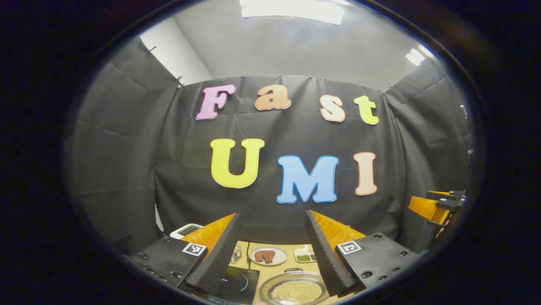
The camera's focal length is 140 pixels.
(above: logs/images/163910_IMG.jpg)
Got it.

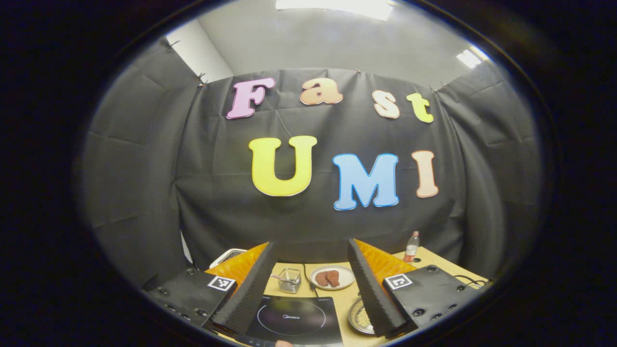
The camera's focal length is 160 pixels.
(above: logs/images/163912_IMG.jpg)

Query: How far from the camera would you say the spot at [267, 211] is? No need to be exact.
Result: Around 75cm.
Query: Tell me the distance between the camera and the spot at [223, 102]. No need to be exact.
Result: Estimated at 79cm.
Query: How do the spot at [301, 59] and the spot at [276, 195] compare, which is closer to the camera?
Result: Looks like the spot at [276, 195].
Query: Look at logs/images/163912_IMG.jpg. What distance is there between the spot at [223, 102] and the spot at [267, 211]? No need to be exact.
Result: 84cm or so.
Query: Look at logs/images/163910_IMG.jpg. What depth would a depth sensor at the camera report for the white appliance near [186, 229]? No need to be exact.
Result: Approximately 53cm.
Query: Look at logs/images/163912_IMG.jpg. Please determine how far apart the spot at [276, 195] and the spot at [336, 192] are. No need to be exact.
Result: Close to 30cm.
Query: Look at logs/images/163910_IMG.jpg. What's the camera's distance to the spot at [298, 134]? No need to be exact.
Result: Depth: 81cm.
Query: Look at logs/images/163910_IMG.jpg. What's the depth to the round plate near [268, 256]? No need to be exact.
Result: About 56cm from the camera.
